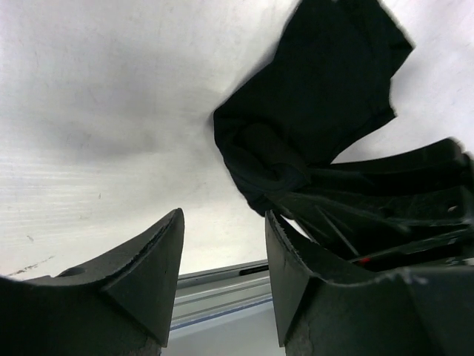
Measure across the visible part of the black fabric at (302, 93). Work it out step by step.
Real size ~ 15.1 cm
Edge pixels: (222, 155), (394, 23)
Size in pixels = sqrt((394 - 222)**2 + (155 - 23)**2) = 217 px
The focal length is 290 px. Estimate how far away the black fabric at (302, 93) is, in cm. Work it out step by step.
Depth = focal length * real size / size in pixels = 290 * 15.1 / 217 = 20.2 cm
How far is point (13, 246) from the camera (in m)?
0.174
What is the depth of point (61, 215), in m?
0.175
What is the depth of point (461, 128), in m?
0.359
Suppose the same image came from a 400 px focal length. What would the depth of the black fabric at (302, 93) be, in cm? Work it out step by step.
Depth = focal length * real size / size in pixels = 400 * 15.1 / 217 = 27.8 cm
